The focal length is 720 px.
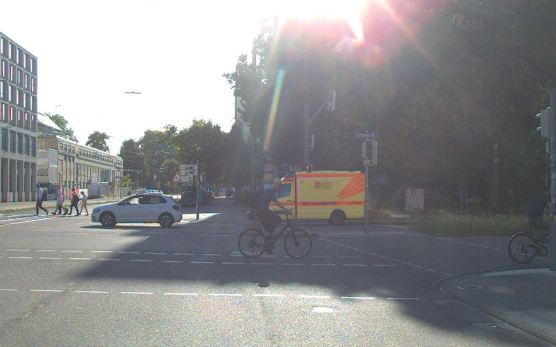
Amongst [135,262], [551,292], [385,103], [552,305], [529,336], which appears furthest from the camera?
[385,103]

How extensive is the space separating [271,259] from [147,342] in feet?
32.0

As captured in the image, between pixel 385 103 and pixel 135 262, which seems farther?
pixel 385 103

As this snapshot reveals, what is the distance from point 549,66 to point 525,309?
3981 cm

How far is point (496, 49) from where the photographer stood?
140 feet

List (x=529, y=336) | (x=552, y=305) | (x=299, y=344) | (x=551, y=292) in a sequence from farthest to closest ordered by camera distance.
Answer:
(x=551, y=292) > (x=552, y=305) > (x=529, y=336) > (x=299, y=344)

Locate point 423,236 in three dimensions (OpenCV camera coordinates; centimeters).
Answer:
(483, 198, 2410)

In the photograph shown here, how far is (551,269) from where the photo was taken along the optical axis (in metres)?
14.9

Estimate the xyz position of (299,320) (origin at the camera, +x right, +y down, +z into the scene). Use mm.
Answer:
(265, 1776, 9085)

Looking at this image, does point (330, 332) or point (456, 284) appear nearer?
point (330, 332)

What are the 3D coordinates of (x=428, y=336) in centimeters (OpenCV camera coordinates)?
(173, 178, 832)

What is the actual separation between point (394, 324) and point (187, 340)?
2728mm

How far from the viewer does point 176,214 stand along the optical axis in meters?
31.8

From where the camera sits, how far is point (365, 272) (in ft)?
49.1

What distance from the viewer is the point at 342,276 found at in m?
14.2

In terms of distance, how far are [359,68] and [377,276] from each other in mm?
34153

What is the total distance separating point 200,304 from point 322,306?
1746 mm

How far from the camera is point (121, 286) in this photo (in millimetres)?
11804

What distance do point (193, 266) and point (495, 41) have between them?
1268 inches

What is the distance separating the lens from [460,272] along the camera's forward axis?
15.0 m

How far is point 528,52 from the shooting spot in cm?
4552

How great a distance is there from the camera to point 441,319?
9536mm

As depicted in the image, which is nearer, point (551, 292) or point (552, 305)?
point (552, 305)
